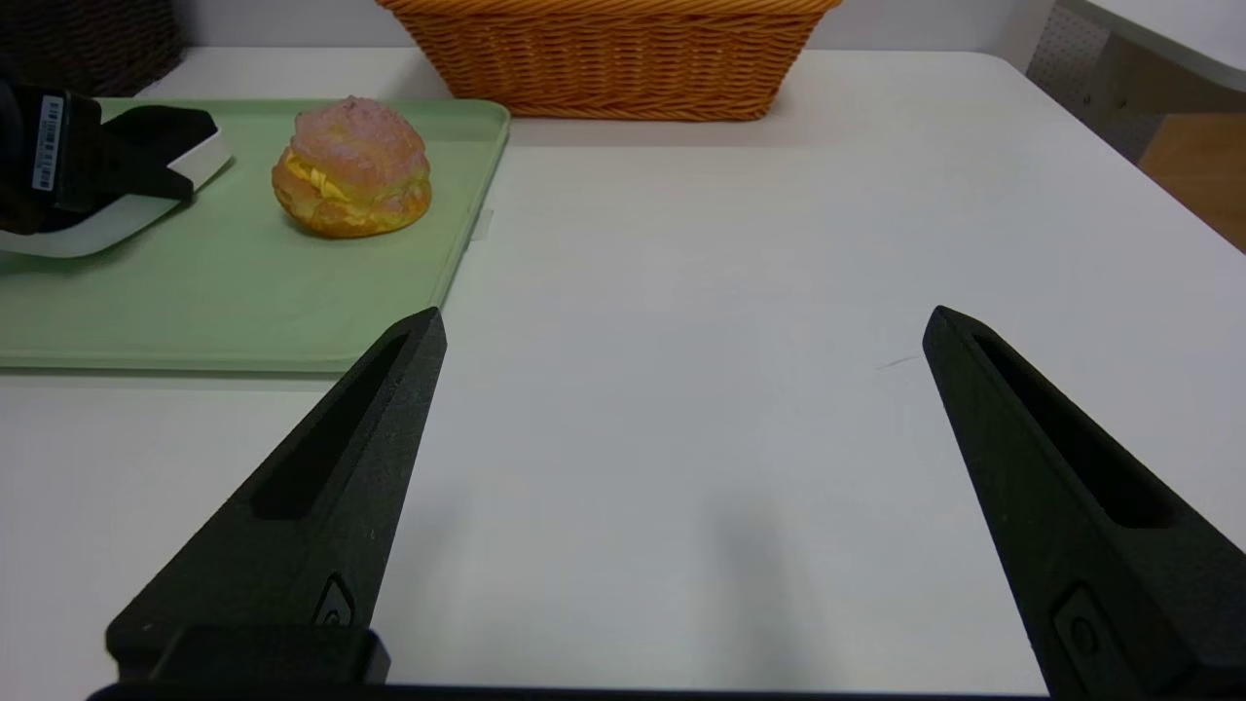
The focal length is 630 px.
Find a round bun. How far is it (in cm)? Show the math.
Pixel: (352, 188)
Opposite edges: (272, 185), (423, 152)
Size in the image = sqrt((423 - 272)^2 + (185 - 152)^2) = 155 px
True size: about 7.8 cm
Depth = focal length * true size / size in the image = 630 * 7.8 / 155 = 31.7 cm
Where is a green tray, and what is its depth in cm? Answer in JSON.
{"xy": [227, 293], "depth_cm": 30.2}
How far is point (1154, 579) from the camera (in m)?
0.07
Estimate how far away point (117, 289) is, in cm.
30.4
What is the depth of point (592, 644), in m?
0.18
